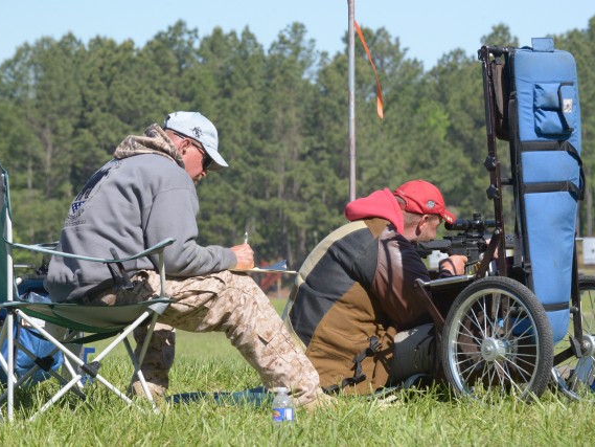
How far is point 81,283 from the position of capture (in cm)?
903

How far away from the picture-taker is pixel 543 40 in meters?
9.89

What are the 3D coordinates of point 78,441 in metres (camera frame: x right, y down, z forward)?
(-0.75, 0.74, 7.69)

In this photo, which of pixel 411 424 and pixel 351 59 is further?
pixel 351 59

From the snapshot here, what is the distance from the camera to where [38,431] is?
802 centimetres

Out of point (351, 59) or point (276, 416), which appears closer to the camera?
point (276, 416)

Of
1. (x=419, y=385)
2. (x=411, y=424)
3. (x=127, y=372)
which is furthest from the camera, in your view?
(x=127, y=372)

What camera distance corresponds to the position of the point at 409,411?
29.7 ft

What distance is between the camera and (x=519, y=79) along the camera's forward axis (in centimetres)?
954

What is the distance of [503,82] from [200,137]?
4.38 ft

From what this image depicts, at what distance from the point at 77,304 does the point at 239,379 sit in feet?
10.7

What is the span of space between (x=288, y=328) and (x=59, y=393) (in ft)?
7.30

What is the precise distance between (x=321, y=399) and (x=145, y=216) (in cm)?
106

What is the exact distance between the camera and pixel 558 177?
961cm

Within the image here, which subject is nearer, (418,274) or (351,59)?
(418,274)

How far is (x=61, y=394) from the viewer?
853 cm

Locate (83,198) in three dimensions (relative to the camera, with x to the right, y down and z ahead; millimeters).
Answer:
(-885, -104, 9287)

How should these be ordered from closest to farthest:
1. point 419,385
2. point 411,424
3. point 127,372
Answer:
point 411,424 < point 419,385 < point 127,372

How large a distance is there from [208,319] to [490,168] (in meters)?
1.42

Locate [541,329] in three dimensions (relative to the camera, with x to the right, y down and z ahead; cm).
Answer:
(96, 42, 890)

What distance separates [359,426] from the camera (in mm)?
8220

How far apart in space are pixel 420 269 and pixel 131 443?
2.76 meters

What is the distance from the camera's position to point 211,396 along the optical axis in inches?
377
